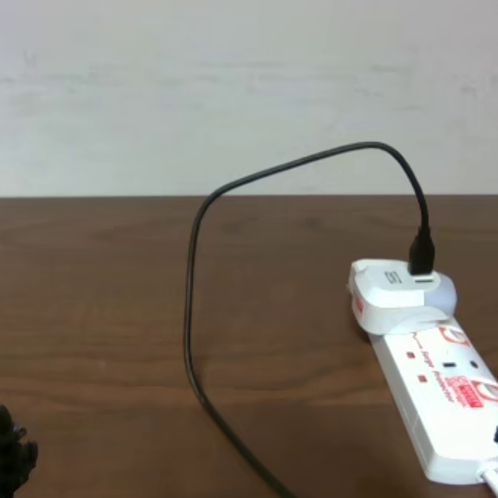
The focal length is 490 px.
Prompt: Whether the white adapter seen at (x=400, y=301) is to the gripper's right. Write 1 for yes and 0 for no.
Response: 1

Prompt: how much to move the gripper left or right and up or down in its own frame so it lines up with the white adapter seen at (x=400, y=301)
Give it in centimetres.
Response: 9.9 cm right, 8.8 cm down

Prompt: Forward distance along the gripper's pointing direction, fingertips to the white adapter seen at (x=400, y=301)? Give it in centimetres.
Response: around 22.5 cm

